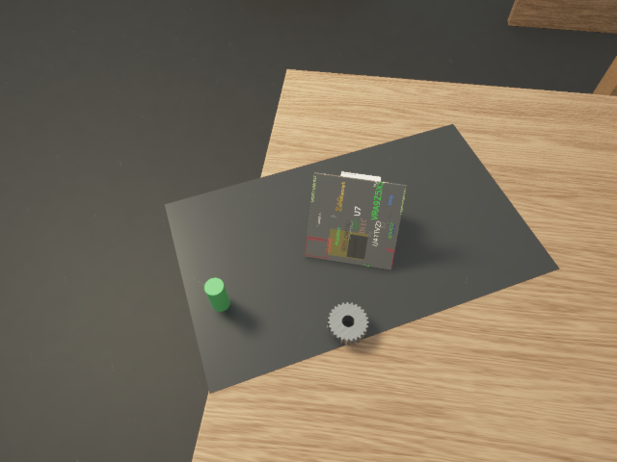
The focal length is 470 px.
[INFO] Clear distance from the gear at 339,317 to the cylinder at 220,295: 0.137 m
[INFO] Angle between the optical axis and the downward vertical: 33 degrees
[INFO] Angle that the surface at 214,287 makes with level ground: 0 degrees
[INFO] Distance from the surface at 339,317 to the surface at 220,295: 0.157 m
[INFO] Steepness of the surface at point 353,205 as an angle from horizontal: 51 degrees
